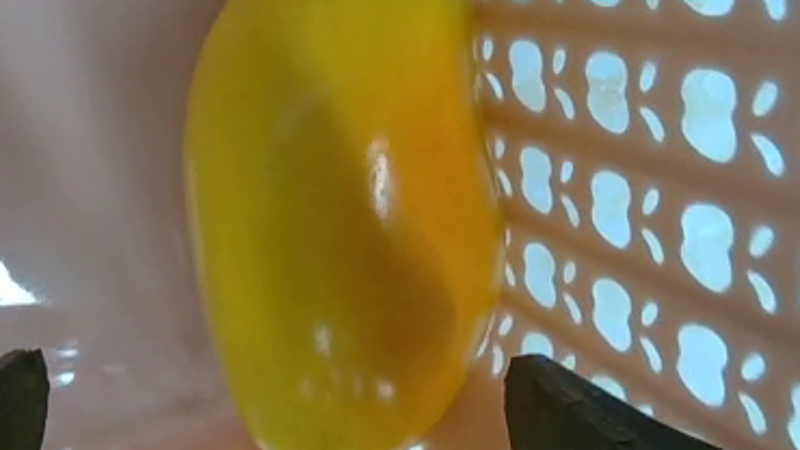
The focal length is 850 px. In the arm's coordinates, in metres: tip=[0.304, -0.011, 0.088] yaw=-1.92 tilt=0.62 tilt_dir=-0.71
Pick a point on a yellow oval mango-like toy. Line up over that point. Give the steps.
Yellow oval mango-like toy: at (349, 239)
Spot straight below the gripper: (249, 321)
Offset right in the image ≈ 0.018 m
Offset up in the image ≈ 0.019 m
Image right, in the arm's axes = (cos(yaw), sin(yaw)) = (cos(-1.92), sin(-1.92)) = (-0.342, -0.940)
Image up, in the arm's axes = (-sin(yaw), cos(yaw)) = (0.940, -0.342)
Move = offset right × image right + offset up × image up = 0.018 × (-0.342, -0.940) + 0.019 × (0.940, -0.342) = (0.012, -0.023) m
Goal = tip + move = (0.304, -0.011) + (0.012, -0.023) = (0.316, -0.034) m
Length of the move = √(0.012² + (-0.023)²) = 0.026 m
Lined up before moving (within 0.02 m)? 0.026 ≥ 0.02, so no
